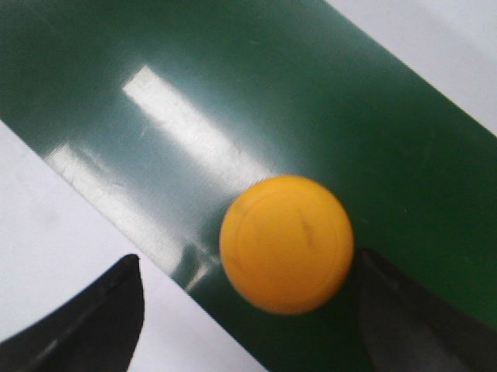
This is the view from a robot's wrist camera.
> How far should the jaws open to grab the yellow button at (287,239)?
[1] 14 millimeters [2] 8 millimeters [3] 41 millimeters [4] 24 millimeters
[3]
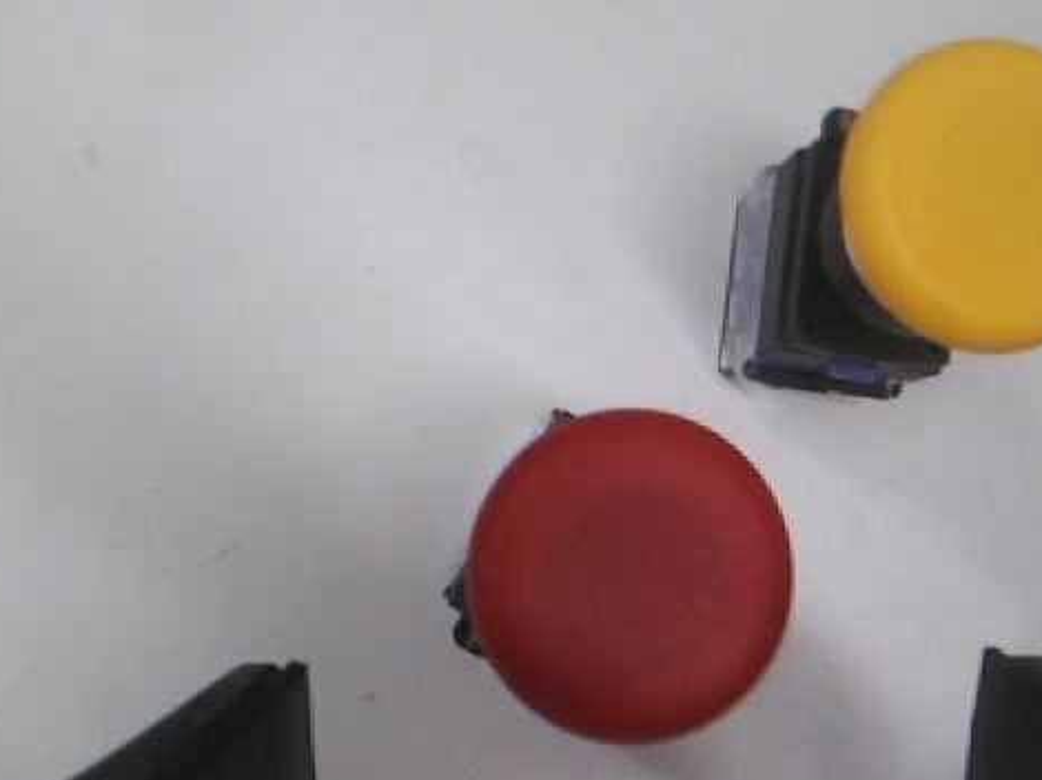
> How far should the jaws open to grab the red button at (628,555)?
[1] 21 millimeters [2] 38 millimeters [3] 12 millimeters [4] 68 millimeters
[2]
